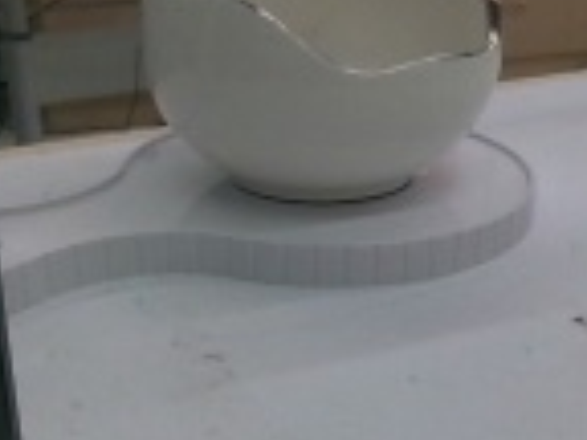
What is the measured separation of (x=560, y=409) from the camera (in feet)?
0.76

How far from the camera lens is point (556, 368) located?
0.821ft

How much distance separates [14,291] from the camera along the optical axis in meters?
0.29

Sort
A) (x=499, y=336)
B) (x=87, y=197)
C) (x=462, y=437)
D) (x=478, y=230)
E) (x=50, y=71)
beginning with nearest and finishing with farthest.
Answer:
(x=462, y=437) → (x=499, y=336) → (x=478, y=230) → (x=87, y=197) → (x=50, y=71)

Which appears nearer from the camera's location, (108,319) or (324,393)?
(324,393)

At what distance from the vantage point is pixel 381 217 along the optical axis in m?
0.32

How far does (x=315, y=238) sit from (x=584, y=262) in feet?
0.33

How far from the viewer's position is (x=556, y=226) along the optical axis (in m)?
0.35

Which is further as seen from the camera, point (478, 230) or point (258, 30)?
point (478, 230)

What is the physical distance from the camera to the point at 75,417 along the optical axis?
232mm

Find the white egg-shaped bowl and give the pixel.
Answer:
[324,50]

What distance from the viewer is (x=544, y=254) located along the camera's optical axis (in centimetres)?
32.2

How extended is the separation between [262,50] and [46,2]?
70.03 inches

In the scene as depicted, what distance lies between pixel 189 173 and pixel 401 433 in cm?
17.6

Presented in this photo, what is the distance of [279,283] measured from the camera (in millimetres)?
301

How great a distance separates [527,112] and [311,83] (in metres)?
0.25

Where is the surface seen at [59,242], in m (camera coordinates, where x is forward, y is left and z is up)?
(0.304, 0.078, -0.008)

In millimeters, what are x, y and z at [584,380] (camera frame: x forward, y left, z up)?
(244, -83, -46)
